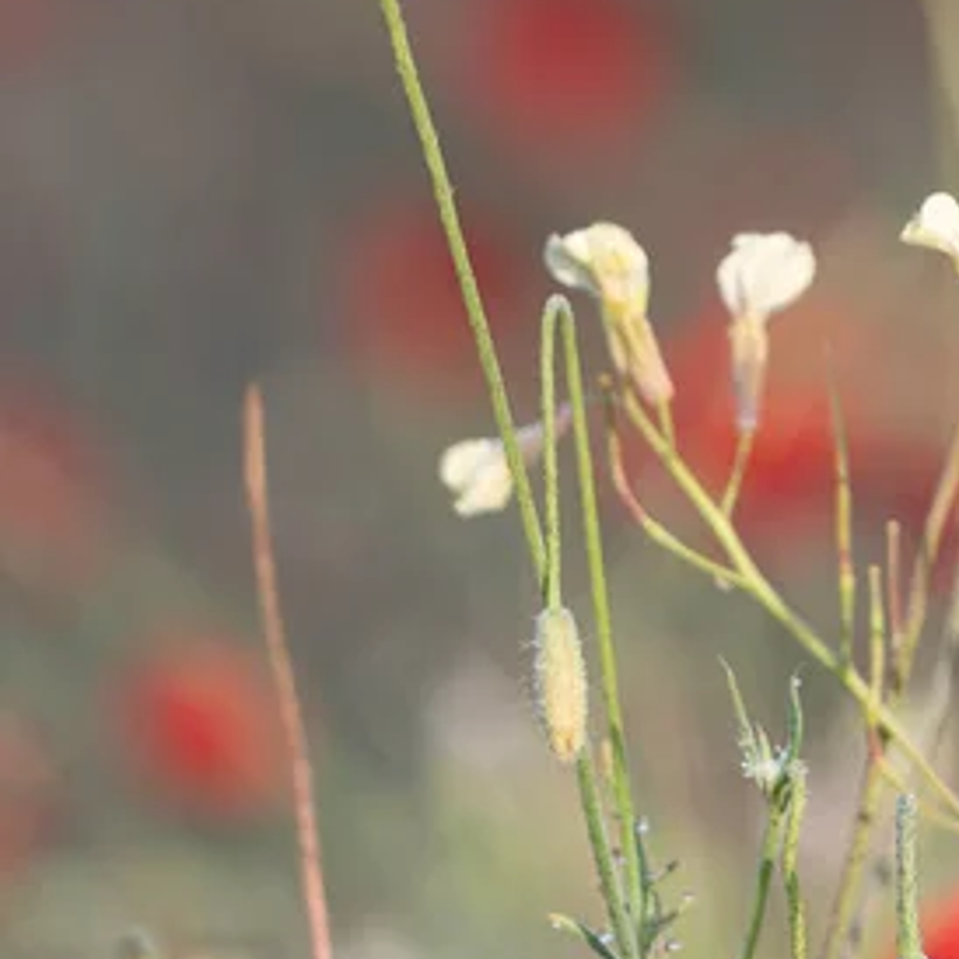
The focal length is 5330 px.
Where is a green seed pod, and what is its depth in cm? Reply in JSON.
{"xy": [561, 684], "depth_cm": 63.8}
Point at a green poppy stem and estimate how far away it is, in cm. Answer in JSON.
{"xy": [414, 99], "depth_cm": 64.2}
